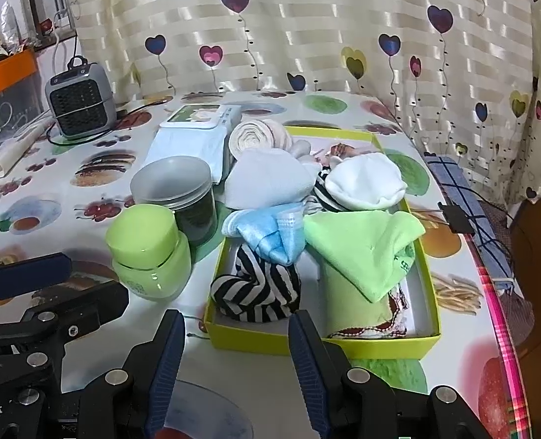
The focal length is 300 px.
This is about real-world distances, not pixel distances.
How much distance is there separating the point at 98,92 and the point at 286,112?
1.079 ft

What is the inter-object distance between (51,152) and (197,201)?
1.359 ft

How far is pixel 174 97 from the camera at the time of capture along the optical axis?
0.601m

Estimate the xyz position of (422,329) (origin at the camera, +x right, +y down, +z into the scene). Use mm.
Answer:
(107, 73, 181)

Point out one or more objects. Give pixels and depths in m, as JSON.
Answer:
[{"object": "yellow-green tray", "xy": [254, 339], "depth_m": 0.174}, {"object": "green cloth", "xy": [364, 247], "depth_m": 0.204}, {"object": "blue face mask", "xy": [266, 237], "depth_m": 0.194}, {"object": "cream roll", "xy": [253, 138], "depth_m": 0.278}, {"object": "black-and-white striped sock", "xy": [258, 286], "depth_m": 0.175}]

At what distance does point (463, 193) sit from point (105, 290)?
28.36 inches

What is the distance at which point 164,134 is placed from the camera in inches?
11.81

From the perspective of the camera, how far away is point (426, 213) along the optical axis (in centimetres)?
30.5

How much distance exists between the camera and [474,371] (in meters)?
0.167

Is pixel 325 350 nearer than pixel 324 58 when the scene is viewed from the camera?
Yes

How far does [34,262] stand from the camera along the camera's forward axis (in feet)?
0.434

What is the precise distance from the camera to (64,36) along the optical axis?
1.854 ft

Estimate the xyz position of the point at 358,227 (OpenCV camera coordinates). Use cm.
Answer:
(6.6, 0.6, 22.3)

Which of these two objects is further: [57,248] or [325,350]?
[57,248]

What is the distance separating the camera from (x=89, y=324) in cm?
10.4

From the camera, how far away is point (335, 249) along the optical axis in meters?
0.203

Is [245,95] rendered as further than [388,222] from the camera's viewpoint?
Yes

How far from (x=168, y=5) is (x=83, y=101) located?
28.7 cm
